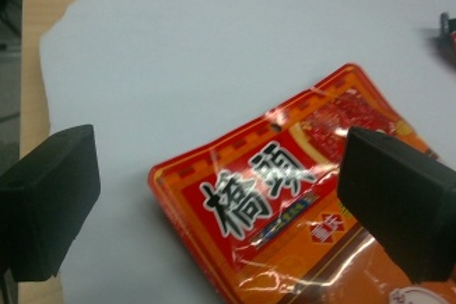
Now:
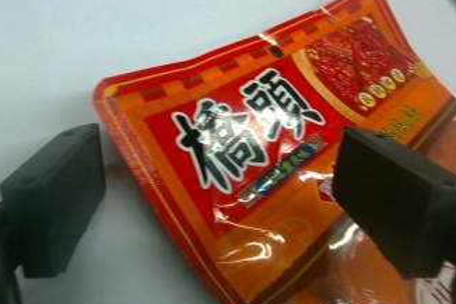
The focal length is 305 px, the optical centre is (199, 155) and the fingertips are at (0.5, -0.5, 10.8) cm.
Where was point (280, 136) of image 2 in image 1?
[280, 194]
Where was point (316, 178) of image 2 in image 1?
[310, 225]
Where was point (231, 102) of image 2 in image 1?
[242, 171]
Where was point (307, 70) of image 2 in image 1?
[301, 139]
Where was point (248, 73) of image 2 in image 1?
[254, 147]
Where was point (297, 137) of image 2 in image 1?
[294, 194]
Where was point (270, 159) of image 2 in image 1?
[273, 211]
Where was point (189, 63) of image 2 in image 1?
[210, 145]
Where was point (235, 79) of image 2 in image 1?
[245, 153]
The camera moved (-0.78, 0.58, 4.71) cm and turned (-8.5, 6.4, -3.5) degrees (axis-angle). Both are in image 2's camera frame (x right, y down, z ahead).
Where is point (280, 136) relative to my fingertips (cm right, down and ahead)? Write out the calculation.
Match in image 1: (280, 194)
Lens distortion: small
With the camera's turn undone = (280, 194) rotated by (8.5, -6.4, 3.5) degrees = (243, 152)
Parallax in x = 243 - 280 = -37 px
Pixels from centre = 243 - 199 = 44 px
Depth = (focal length × move right - pixels from centre × move ahead) / parallax = (305 × (-0.78) - 44 × 4.71) / (-37) = (-237.9 - 207.24) / (-37) = -445.14 / (-37) = 12.0 cm
Right of the camera = (x - centre x) × depth / focal length = (280 - 199) × 12.0 / 305 = 3.2 cm
Down from the camera = (y - centre y) × depth / focal length = (136 - 155) × 12.0 / 305 = -0.7 cm
Offset = (right, down, depth) - fingertips = (3.2, -0.7, 12.0) - (0.5, -0.5, 10.8) = (2.7, -0.2, 1.2) cm
Between the fingers? maybe
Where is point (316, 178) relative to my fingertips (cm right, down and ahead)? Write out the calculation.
Match in image 1: (310, 225)
Lens distortion: small
With the camera's turn undone = (310, 225) rotated by (8.5, -6.4, 3.5) degrees = (268, 182)
Parallax in x = 268 - 316 = -48 px
Pixels from centre = 268 - 199 = 69 px
Depth = (focal length × move right - pixels from centre × move ahead) / parallax = (305 × (-0.78) - 69 × 4.71) / (-48) = (-237.9 - 324.99) / (-48) = -562.89 / (-48) = 11.7 cm
Right of the camera = (x - centre x) × depth / focal length = (316 - 199) × 11.7 / 305 = 4.5 cm
Down from the camera = (y - centre y) × depth / focal length = (178 - 155) × 11.7 / 305 = 0.9 cm
Offset = (right, down, depth) - fingertips = (4.5, 0.9, 11.7) - (0.5, -0.5, 10.8) = (4.0, 1.4, 0.9) cm
Between the fingers? maybe
